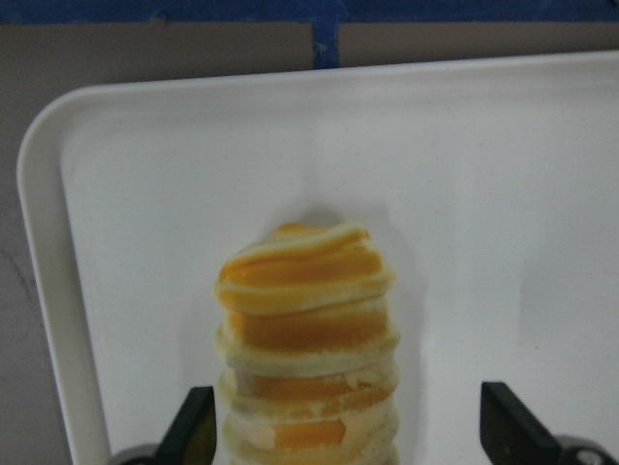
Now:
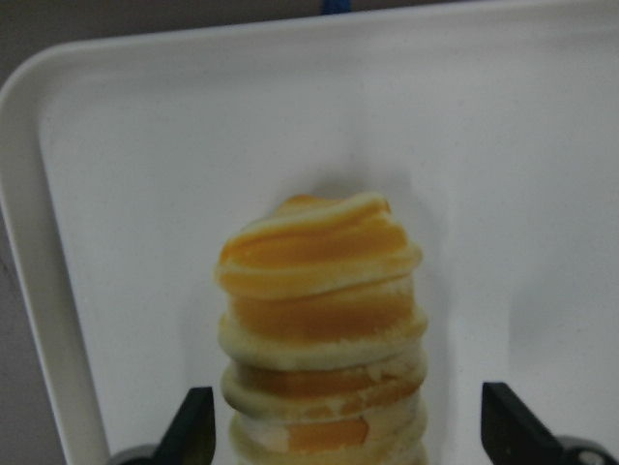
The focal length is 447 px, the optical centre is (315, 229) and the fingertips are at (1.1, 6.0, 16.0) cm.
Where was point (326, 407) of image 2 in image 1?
[308, 409]
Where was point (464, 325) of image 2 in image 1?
[434, 339]
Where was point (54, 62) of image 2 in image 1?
[80, 101]
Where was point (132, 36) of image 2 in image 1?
[147, 81]
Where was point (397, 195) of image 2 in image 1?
[376, 223]
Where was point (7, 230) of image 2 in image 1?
[29, 246]
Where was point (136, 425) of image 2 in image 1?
[137, 425]
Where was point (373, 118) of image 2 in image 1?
[357, 157]
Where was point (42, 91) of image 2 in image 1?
[66, 126]
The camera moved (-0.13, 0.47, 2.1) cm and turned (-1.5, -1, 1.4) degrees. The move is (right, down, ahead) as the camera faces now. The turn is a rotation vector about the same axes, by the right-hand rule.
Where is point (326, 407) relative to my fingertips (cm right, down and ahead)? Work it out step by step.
In image 1: (308, 409)
Lens distortion: small
Corrected for the turn = (308, 409) rotated by (1.5, 1, -1.4) degrees = (320, 396)
Disparity in y = 396 - 407 = -11 px
Pixels from centre = 396 - 229 = 167 px
Depth = (focal length * move down - pixels from centre * move ahead) / disparity = (447 * 0.47 - 167 * 2.1) / (-11) = (210.09 - 350.7) / (-11) = -140.61 / (-11) = 12.8 cm
Right of the camera = (x - centre x) * depth / focal length = (326 - 315) * 12.8 / 447 = 0.3 cm
Down from the camera = (y - centre y) * depth / focal length = (407 - 229) * 12.8 / 447 = 5.1 cm
From the fingertips = (right, down, depth) - fingertips = (0.3, 5.1, 12.8) - (1.1, 6.0, 16.0) = (-0.8, -0.9, -3.2) cm
If I closed now, would that point be between the fingertips? maybe
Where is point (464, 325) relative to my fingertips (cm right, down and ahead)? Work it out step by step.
In image 1: (434, 339)
Lens distortion: small
Corrected for the turn = (434, 339) rotated by (1.5, 1, -1.4) degrees = (444, 324)
Disparity in x = 444 - 464 = -20 px
Pixels from centre = 444 - 315 = 129 px
Depth = (focal length * move right - pixels from centre * move ahead) / disparity = (447 * (-0.13) - 129 * 2.1) / (-20) = (-58.11 - 270.9) / (-20) = -329.01 / (-20) = 16.5 cm
Right of the camera = (x - centre x) * depth / focal length = (464 - 315) * 16.5 / 447 = 5.5 cm
Down from the camera = (y - centre y) * depth / focal length = (325 - 229) * 16.5 / 447 = 3.5 cm
From the fingertips = (right, down, depth) - fingertips = (5.5, 3.5, 16.5) - (1.1, 6.0, 16.0) = (4.4, -2.5, 0.5) cm
If I closed now, would that point be between the fingertips? no
